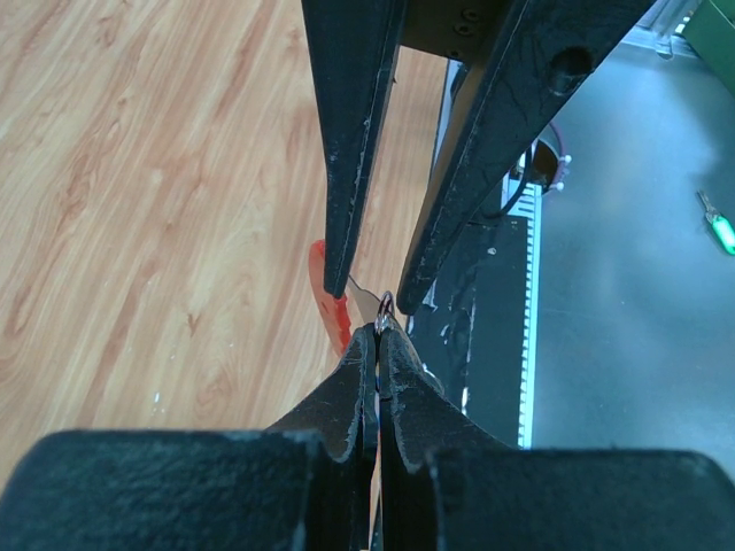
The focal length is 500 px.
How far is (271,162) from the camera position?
565 mm

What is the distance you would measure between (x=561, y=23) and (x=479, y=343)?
423 mm

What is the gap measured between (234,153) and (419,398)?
1.728 ft

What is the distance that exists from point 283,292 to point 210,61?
0.327 meters

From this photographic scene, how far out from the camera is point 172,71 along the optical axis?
2.000 feet

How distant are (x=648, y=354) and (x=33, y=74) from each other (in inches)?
29.78

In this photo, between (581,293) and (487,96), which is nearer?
(487,96)

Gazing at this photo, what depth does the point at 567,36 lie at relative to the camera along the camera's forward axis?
90 mm

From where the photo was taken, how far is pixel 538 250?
1.769 feet

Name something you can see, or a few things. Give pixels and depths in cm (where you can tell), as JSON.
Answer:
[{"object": "small metal ring", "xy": [385, 305]}, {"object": "metal sheet", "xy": [633, 287], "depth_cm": 52.8}]

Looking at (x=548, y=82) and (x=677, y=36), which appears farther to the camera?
(x=677, y=36)

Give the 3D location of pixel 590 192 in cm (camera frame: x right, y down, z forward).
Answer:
(26.5, -9.9, 58.0)

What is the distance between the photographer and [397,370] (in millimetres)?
106

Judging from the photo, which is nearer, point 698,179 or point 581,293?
point 581,293

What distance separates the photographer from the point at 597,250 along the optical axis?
545 millimetres

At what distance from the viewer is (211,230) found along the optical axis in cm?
52.4

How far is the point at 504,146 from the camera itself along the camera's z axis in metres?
0.109

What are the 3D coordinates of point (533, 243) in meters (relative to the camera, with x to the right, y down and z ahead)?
(0.183, -0.035, 0.542)
